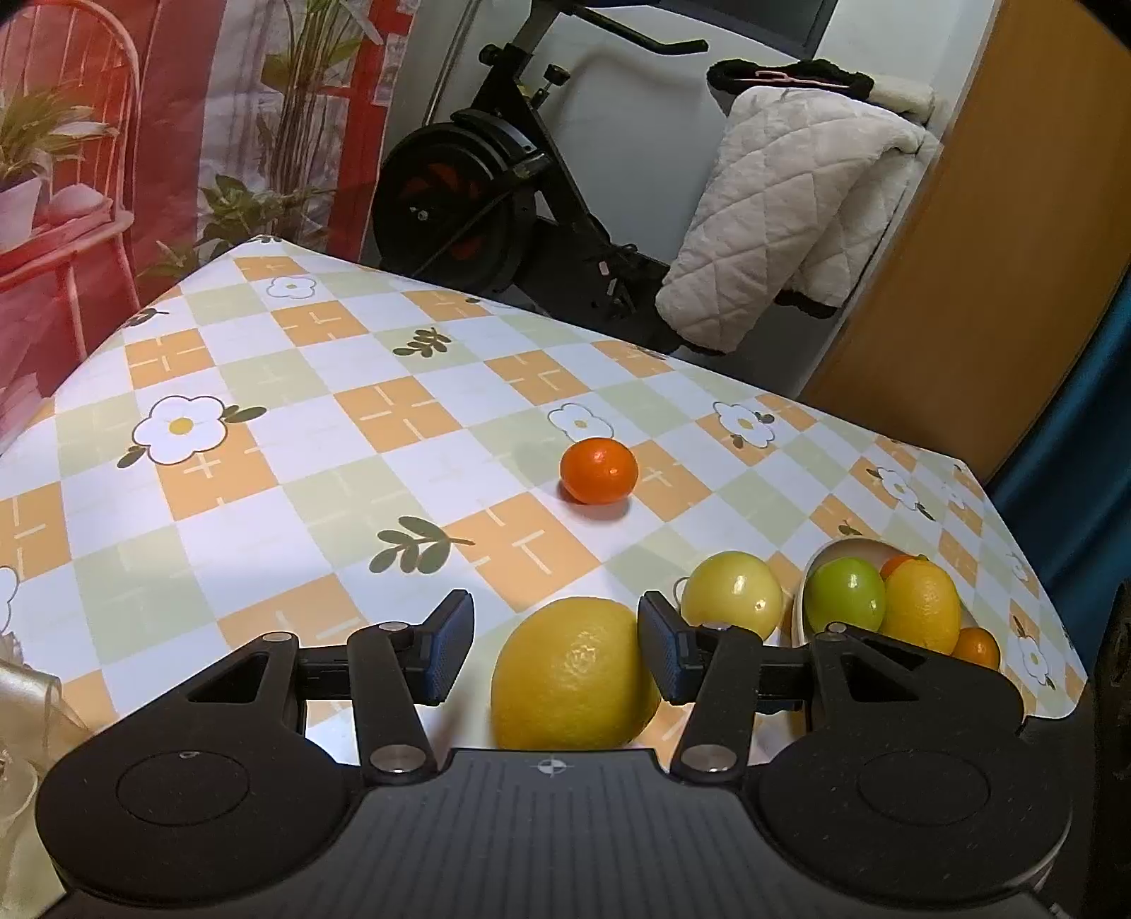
What does the small orange @ (599, 467) measure across?
(a) 15.7 cm (b) 7.9 cm (c) 4.0 cm
Answer:
c
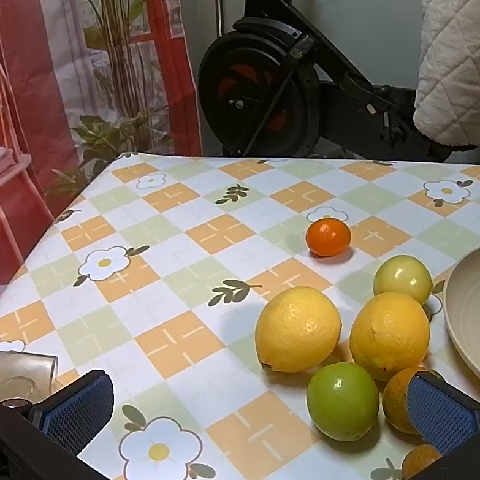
What does the green fruit @ (342, 393) measure across?
(a) 7.5 cm (b) 4.4 cm
Answer:
b
